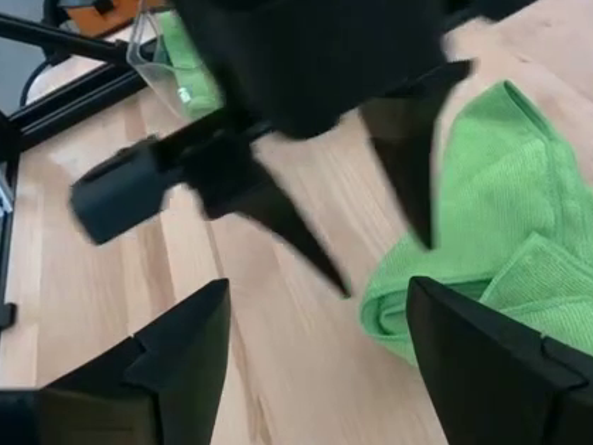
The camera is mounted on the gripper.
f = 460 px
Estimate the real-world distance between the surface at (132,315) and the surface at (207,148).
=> around 28.0 cm
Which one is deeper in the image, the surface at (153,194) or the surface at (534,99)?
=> the surface at (534,99)
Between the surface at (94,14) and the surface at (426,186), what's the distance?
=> around 219.9 cm
